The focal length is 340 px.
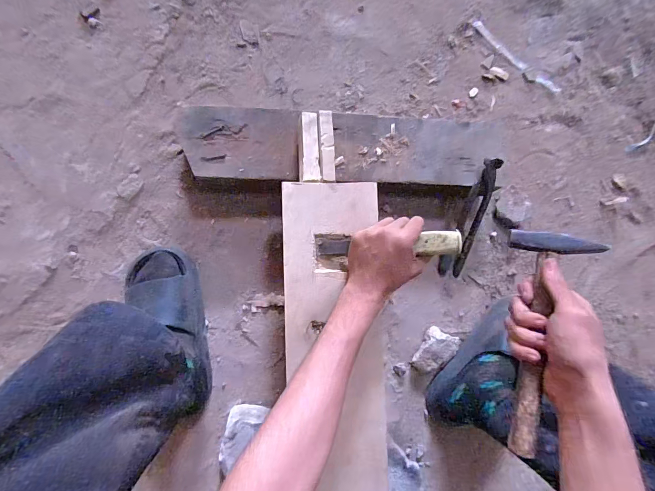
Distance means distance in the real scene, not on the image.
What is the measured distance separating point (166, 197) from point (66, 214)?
0.145 m

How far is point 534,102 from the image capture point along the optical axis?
0.682 metres

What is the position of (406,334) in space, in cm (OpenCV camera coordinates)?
(14.0, 15.9, 60.4)

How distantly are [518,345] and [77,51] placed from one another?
0.753 meters

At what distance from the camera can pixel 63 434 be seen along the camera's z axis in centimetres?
27.1

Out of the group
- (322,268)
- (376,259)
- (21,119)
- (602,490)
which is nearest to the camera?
(602,490)

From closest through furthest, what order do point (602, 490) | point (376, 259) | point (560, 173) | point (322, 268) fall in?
point (602, 490), point (376, 259), point (322, 268), point (560, 173)

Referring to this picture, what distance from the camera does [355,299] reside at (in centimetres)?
41.3

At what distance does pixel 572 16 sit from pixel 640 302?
59.0 centimetres

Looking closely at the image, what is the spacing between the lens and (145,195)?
561mm

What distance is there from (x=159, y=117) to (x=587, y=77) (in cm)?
84.3

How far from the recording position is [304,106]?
606 millimetres

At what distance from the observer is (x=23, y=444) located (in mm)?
248

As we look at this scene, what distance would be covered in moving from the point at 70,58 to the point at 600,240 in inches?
38.95

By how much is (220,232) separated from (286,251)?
174 mm

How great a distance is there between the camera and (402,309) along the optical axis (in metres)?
0.606

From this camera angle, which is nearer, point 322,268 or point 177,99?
point 322,268

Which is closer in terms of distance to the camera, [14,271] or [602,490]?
[602,490]

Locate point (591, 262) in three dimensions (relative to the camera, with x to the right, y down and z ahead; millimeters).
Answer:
(519, 34, 668)

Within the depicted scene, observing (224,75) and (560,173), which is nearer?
(224,75)

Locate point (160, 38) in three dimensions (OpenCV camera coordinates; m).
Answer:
(-0.283, -0.351, 0.575)

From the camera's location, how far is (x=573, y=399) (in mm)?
297

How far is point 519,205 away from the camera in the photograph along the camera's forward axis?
24.54 inches
